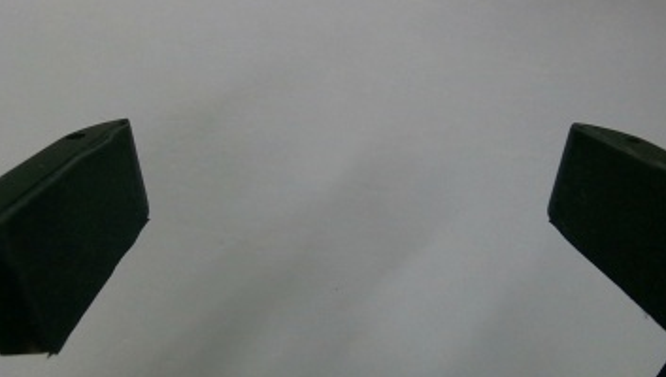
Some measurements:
Distance from camera: which is greater, the surface at (406, 253) or the surface at (276, 21)?
My answer is the surface at (276, 21).
The surface at (182, 166): more than 82 millimetres from the lens or not?
yes
Figure out whether the surface at (314, 368) or the surface at (582, 89) is nearer the camera.
The surface at (314, 368) is the nearer one.
depth from camera for the surface at (529, 336)
No need to be exact.
Roughly 160 millimetres.
I'd like to know the distance between the surface at (314, 368) and the surface at (406, 253). No need to be exact.
Best guess: 57 millimetres.
If you stretched a string from the surface at (138, 298) straight to the surface at (582, 89), how long would it be? No need to be exact.
237 millimetres
what depth is the surface at (138, 298) at
No need to be exact.
I'd say 149 millimetres.
Tell me how far it is between the surface at (182, 166) and the surface at (529, 336). No need to be exact.
Best guess: 156 millimetres.
